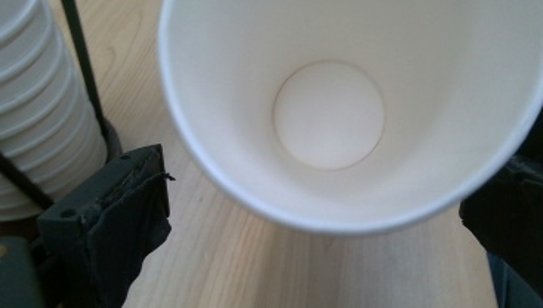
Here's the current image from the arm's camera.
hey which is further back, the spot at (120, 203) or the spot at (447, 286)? the spot at (447, 286)
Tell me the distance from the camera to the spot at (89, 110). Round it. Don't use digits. twenty centimetres
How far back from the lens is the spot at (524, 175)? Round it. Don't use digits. seven centimetres
